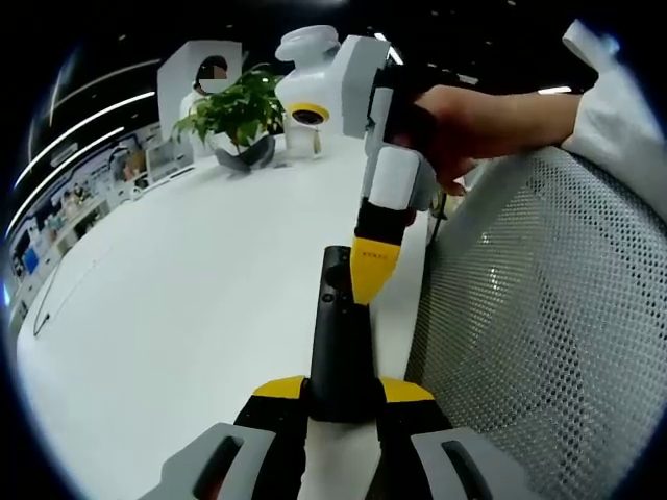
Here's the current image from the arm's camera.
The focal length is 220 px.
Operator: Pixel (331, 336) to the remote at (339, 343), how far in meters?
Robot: 0.006 meters.
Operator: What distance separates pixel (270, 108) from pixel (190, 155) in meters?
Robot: 2.360 meters.
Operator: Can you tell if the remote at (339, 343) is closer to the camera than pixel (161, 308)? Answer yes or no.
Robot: Yes.
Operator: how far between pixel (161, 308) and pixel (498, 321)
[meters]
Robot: 0.289 meters.
